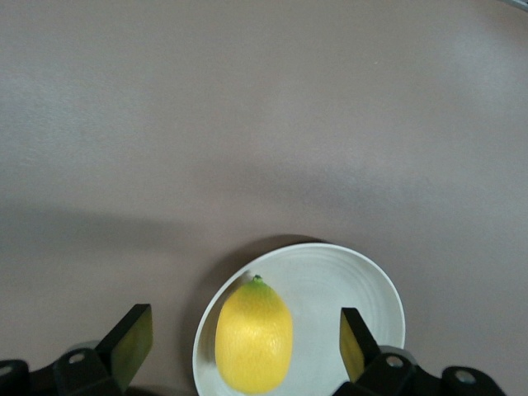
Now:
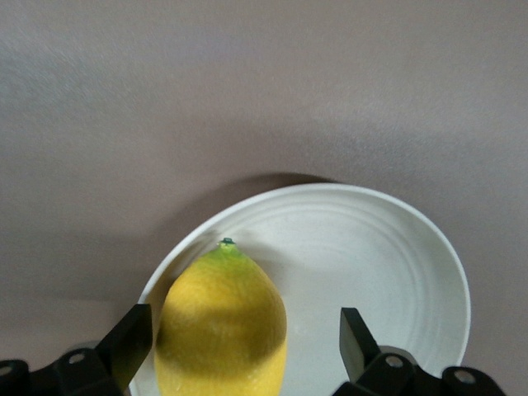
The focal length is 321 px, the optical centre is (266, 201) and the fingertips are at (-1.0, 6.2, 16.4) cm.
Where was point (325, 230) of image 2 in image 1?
[314, 269]
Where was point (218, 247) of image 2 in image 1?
[252, 280]
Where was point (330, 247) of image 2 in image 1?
[317, 281]
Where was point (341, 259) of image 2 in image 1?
[324, 288]
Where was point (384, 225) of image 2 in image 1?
[350, 267]
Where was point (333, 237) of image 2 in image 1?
[319, 274]
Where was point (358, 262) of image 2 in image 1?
[334, 290]
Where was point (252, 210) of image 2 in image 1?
[270, 258]
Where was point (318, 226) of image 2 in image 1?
[310, 267]
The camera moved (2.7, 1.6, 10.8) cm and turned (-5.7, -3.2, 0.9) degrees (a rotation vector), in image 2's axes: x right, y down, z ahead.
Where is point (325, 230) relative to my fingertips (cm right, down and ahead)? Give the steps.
Same point in image 1: (314, 269)
Lens distortion: small
Corrected for the turn = (314, 269) rotated by (5.7, 3.2, -0.9) degrees = (332, 236)
Disparity in x = 332 − 325 = 7 px, too small to triangulate
Estimated depth ≈ 18.2 cm
Right of the camera = (x − centre x) × depth / focal length = (325 − 266) × 18.2 / 321 = 3.3 cm
Down from the camera = (y − centre y) × depth / focal length = (230 − 201) × 18.2 / 321 = 1.6 cm
Offset = (right, down, depth) − fingertips = (3.3, 1.6, 18.2) − (-1.0, 6.2, 16.4) = (4.3, -4.6, 1.8) cm
Between the fingers? no
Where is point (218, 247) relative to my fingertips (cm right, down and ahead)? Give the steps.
Same point in image 1: (252, 280)
Lens distortion: small
Corrected for the turn = (252, 280) rotated by (5.7, 3.2, -0.9) degrees = (271, 247)
Disparity in x = 271 − 218 = 53 px
Pixels from centre = 271 − 266 = 5 px
Depth = (focal length × move right − pixels from centre × move ahead) / disparity = (321 × 2.7 − 5 × 10.8) / 53 = (866.7 − 54) / 53 = 812.7 / 53 = 15.3 cm
Right of the camera = (x − centre x) × depth / focal length = (218 − 266) × 15.3 / 321 = -2.3 cm
Down from the camera = (y − centre y) × depth / focal length = (247 − 201) × 15.3 / 321 = 2.2 cm
Offset = (right, down, depth) − fingertips = (-2.3, 2.2, 15.3) − (-1.0, 6.2, 16.4) = (-1.3, -4.0, -1.1) cm
Between the fingers? no
